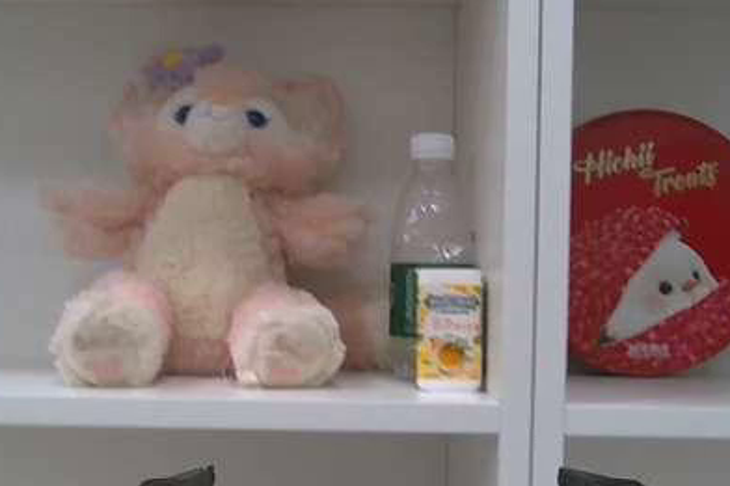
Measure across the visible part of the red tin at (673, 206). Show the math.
Physical size ~ 21.0 cm
Opposite edges: (673, 114), (673, 373)
Size in the image = 373 - 114 = 259 px
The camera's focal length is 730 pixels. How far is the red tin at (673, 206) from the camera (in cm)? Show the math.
Depth = focal length * physical size / size in the image = 730 * 21.0 / 259 = 59.2 cm
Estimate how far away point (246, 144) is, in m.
0.556
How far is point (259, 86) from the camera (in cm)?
57.6
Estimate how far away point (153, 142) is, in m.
0.571
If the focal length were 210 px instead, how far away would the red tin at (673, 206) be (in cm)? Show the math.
Depth = focal length * physical size / size in the image = 210 * 21.0 / 259 = 17.0 cm
